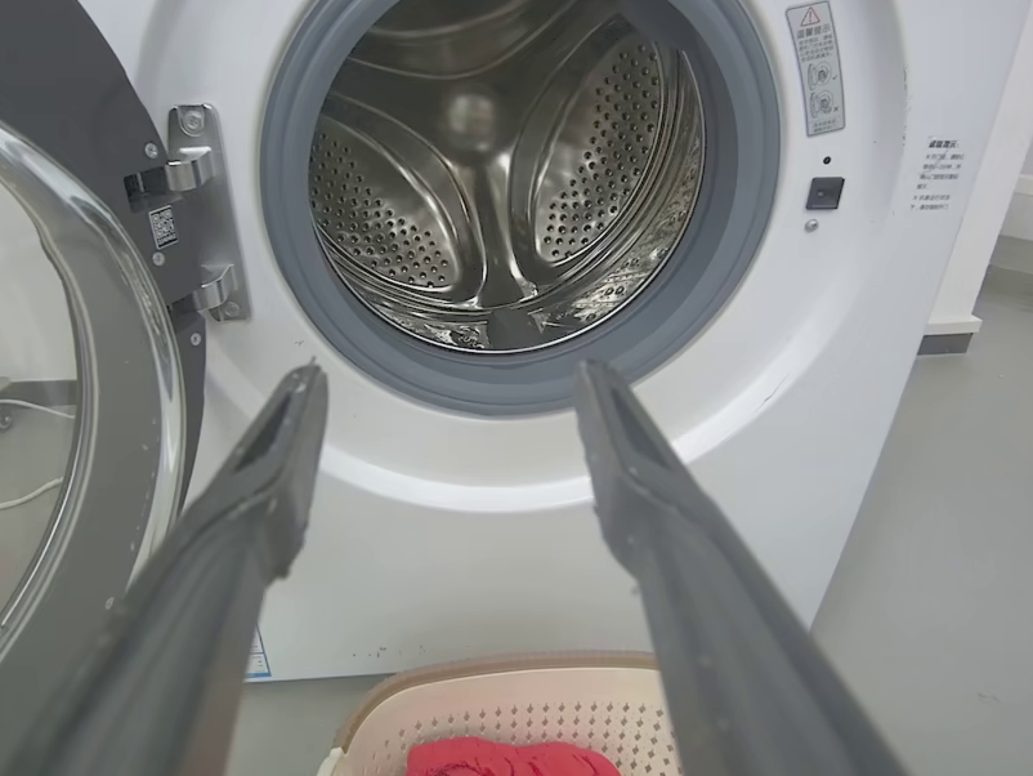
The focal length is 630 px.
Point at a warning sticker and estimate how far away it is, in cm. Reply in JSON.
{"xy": [814, 67], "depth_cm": 39.5}
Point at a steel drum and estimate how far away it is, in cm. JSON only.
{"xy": [500, 170], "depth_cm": 80.0}
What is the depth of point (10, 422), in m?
0.280
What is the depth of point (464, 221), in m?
0.824
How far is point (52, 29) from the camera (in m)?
0.274
